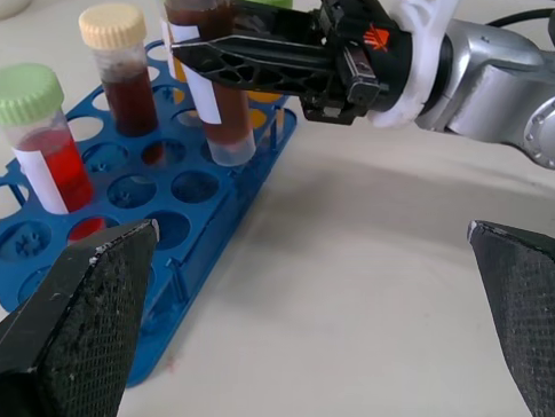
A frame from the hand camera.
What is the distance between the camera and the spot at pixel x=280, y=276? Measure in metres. Estimated at 0.275 m.
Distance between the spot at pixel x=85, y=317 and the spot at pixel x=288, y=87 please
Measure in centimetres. Approximately 16.9 cm.
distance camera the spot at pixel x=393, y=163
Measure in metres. Around 0.345 m.
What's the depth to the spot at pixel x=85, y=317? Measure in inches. It's about 2.6 in away.
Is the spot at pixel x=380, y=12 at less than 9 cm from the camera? No.
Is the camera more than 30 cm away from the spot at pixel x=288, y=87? No.
